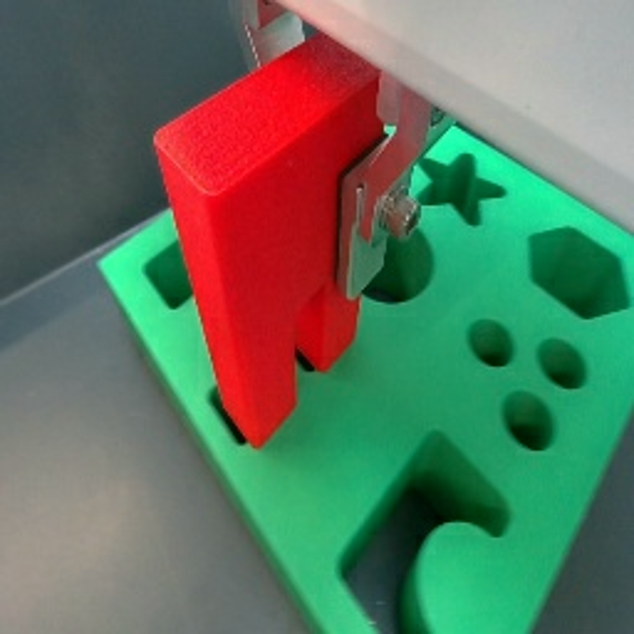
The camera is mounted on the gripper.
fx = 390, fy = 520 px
> From the surface at <424, 528>, how far is the surface at <437, 424>? Measure in centimetres. No need to be exact.
roughly 5 centimeters
> What's the distance from my viewpoint to the surface at <508, 399>? Measure in centimetres. No need to be exact.
roughly 17 centimeters
> What is the true 3D distance from the surface at <417, 340> to the surface at <310, 273>? Measure in centimetres. No need to be exact.
roughly 8 centimeters
> If you measured from the camera, would the surface at <417, 340> or the surface at <95, 243> be closer?
the surface at <417, 340>
> What's the depth to the surface at <424, 528>? Measure in centimetres. No need to be exact.
roughly 19 centimeters
> How far off is the surface at <437, 424> from whoever took this picture? Measure in centimetres. No need to be exact.
roughly 16 centimeters
> Checking: how far is the surface at <310, 273> from my camera right now? Measure in centimetres. No need to be exact.
roughly 13 centimeters
